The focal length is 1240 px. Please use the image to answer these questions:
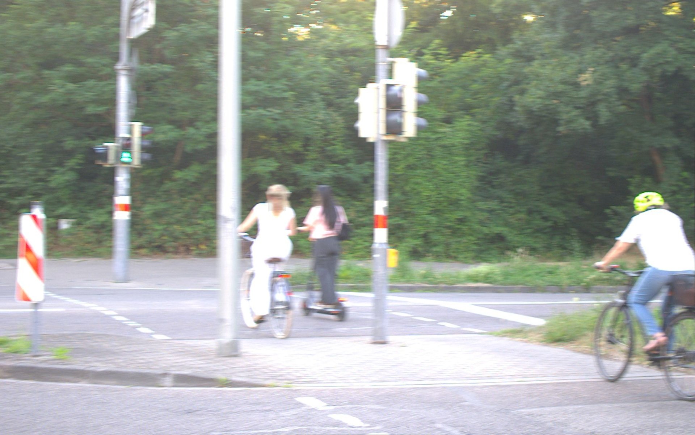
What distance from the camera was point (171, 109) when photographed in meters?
35.7

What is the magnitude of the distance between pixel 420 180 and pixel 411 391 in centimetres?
2131

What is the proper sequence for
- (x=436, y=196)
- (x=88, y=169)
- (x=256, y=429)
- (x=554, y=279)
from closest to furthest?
1. (x=256, y=429)
2. (x=554, y=279)
3. (x=436, y=196)
4. (x=88, y=169)

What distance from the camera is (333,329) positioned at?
15.4 meters

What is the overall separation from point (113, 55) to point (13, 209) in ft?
16.0

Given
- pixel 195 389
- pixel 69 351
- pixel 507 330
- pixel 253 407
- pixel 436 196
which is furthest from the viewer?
pixel 436 196

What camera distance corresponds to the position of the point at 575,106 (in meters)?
29.1

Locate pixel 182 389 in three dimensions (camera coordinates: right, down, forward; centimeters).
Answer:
(-132, 142, 1009)

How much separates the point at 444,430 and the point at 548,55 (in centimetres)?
2401

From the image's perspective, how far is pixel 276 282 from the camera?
1418cm

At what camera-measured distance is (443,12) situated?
1760 inches

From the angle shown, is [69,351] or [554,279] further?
[554,279]

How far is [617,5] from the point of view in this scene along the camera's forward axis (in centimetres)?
3086

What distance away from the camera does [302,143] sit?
104 feet

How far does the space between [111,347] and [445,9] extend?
1390 inches

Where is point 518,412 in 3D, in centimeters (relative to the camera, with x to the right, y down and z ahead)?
(132, 150, 943)

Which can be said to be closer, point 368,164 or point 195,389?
point 195,389

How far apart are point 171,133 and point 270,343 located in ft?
56.1

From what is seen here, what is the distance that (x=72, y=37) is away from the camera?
29.4m

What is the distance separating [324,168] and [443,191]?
3.14 metres

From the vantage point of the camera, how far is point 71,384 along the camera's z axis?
1013cm

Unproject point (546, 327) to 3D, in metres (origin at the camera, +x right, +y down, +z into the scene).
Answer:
(2.66, 1.50, 16.44)

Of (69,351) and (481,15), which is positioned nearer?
(69,351)
